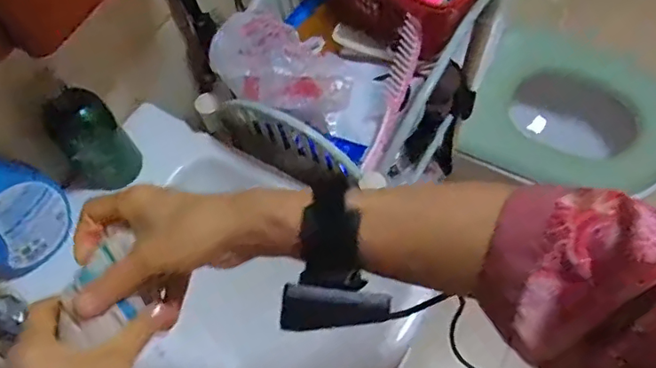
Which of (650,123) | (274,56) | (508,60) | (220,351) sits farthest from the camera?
(508,60)

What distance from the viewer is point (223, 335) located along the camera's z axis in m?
0.714

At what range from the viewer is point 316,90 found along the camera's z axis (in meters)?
0.604

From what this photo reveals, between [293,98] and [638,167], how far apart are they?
98.1 centimetres

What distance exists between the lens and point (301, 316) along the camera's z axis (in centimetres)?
34.5

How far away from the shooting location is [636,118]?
3.798 feet

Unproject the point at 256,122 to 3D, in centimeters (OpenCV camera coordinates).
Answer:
(-8.5, -7.3, 66.3)

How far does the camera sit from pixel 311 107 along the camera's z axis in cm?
61.9

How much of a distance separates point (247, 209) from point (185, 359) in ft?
1.381

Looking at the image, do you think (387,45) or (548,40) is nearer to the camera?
(387,45)

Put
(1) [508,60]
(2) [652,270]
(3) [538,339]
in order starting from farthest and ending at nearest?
(1) [508,60], (3) [538,339], (2) [652,270]

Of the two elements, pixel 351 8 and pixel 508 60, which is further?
pixel 508 60

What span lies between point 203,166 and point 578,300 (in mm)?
481

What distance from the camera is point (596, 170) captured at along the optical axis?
1.268m

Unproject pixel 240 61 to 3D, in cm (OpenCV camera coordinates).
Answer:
(-9.5, -13.3, 60.1)

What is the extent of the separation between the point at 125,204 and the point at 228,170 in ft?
0.945

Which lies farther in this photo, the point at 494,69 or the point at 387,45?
the point at 494,69

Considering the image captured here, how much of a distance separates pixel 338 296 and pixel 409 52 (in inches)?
15.97

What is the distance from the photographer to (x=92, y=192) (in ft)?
2.113

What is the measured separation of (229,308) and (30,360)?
1.324ft

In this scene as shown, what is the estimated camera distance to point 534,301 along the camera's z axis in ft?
1.022

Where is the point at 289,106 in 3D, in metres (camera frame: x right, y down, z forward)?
(-0.042, -0.085, 0.607)

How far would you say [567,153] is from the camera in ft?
4.390
